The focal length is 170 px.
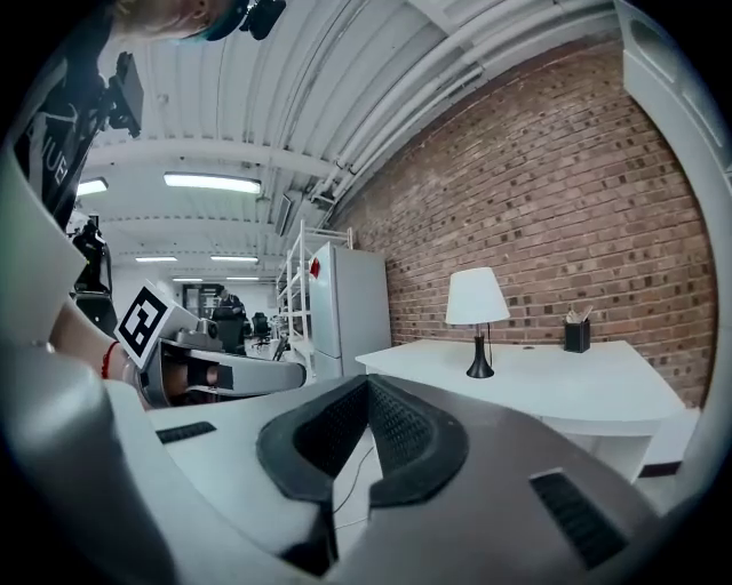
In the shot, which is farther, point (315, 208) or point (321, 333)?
point (315, 208)

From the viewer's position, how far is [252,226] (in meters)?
3.198

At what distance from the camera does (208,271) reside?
163.38 inches

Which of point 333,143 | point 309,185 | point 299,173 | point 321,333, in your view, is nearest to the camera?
point 321,333

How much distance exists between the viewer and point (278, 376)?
0.414ft

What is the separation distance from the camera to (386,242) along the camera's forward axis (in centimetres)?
164.9

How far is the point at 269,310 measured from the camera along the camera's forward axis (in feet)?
16.675

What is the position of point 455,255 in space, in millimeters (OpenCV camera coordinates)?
(586, -235, 1058)

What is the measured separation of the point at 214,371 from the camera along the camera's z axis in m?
0.103

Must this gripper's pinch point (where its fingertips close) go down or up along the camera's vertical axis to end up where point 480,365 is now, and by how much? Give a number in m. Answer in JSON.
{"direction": "down", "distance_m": 0.204}

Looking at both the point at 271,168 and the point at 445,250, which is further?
the point at 271,168

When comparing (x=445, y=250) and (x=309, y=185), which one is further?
(x=309, y=185)

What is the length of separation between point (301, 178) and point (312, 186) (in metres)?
0.217

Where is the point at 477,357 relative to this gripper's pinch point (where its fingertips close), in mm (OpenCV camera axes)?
(392, 179, 415)

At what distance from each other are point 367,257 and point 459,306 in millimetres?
1044

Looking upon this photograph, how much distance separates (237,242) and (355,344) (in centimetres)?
450.3

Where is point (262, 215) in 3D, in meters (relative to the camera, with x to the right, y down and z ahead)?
(-2.074, -1.496, 2.956)

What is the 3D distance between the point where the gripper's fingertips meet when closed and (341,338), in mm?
1155

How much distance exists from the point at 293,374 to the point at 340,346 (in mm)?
1122

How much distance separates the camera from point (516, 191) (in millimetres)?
702

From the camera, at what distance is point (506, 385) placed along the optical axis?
39.8 centimetres

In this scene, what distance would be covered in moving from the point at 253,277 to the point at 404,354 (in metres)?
5.346

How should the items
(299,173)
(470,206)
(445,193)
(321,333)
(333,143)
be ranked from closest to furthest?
(470,206) → (445,193) → (321,333) → (333,143) → (299,173)

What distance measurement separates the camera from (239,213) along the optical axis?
8.934 ft

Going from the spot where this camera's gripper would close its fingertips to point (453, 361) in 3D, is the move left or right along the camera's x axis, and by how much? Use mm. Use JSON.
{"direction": "right", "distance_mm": 397}

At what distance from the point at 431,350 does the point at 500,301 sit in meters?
0.586

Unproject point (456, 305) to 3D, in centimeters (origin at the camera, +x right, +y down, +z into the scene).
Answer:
(28.7, 4.8, 51.6)
